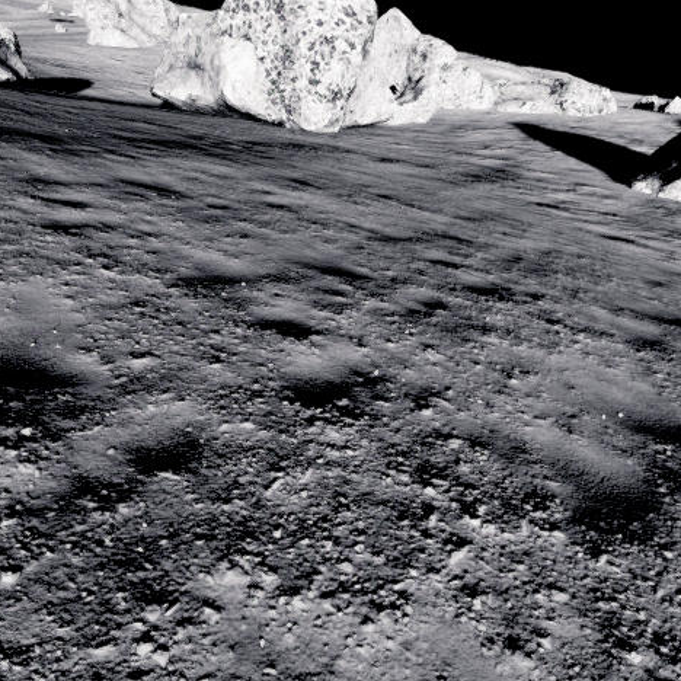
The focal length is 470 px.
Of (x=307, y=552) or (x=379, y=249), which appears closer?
(x=307, y=552)

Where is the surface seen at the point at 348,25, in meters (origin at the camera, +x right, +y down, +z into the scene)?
(0.38, -14.86, 20.76)

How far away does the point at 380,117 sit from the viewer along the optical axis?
28.1m

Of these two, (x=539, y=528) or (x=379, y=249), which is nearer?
(x=539, y=528)

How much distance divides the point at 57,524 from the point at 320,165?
1364 centimetres

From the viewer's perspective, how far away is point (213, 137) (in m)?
15.4

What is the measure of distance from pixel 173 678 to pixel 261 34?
999 inches

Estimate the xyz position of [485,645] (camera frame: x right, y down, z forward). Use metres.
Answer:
(0.67, 1.42, 2.40)

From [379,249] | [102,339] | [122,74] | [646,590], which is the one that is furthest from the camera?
[122,74]

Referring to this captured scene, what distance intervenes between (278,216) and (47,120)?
9.02 m

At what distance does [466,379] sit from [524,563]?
1950 mm

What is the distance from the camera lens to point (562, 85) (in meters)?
38.1

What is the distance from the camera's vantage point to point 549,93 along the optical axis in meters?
38.3

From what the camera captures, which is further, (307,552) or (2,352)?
(2,352)

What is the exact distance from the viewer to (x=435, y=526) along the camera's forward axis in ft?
9.66

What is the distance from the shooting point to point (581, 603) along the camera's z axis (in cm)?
277

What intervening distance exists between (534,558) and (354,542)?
3.58 feet

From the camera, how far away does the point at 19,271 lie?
424 cm

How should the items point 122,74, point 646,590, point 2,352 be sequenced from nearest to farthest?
point 646,590
point 2,352
point 122,74

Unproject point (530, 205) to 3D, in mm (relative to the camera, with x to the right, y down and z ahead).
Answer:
(6118, -4448, 15417)

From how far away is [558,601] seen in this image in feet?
8.96

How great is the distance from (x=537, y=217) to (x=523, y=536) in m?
12.6

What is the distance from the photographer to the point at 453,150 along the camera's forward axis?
78.4 feet
